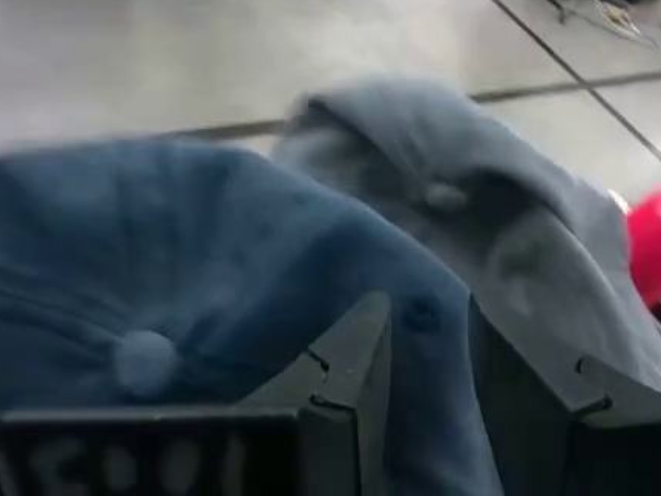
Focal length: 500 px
Compute the displacement from the fingertips to the blue hat seen at (124, 274) in the end-effector frame. Answer in a sentence. Answer: In the tool frame, the blue hat seen at (124, 274) is offset from the fingertips by 78mm to the left, 0mm up and 19mm forward.
